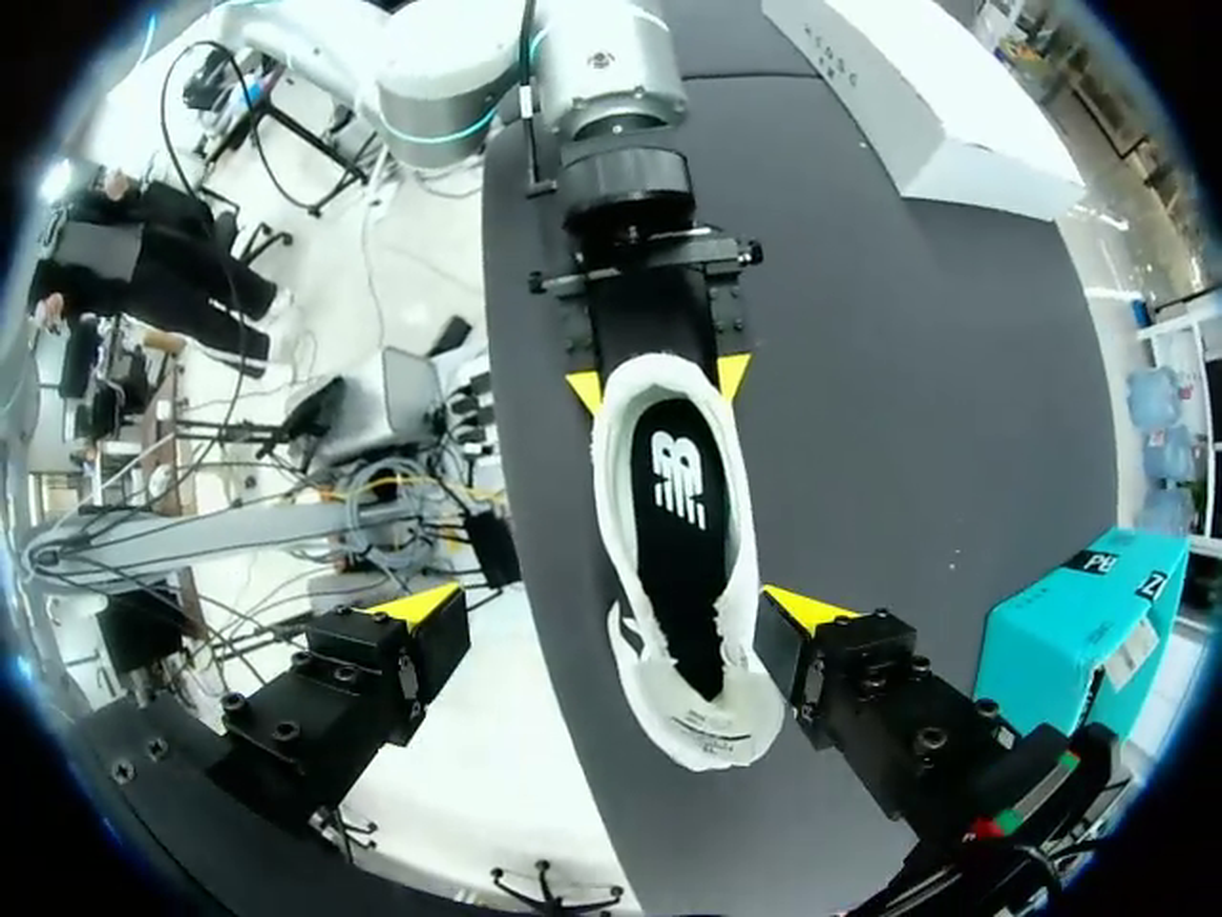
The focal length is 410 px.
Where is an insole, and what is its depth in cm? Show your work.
Position in the image: (680, 501)
Opposite edges: (639, 553), (724, 547)
Apparent size = sqrt((724 - 639)^2 + (553 - 547)^2) = 85 px
True size: about 5.4 cm
Distance from the camera = focal length * true size / apparent size = 410 * 5.4 / 85 = 26.0 cm
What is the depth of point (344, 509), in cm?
81.7
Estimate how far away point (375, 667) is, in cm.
6.0
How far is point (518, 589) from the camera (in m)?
0.988
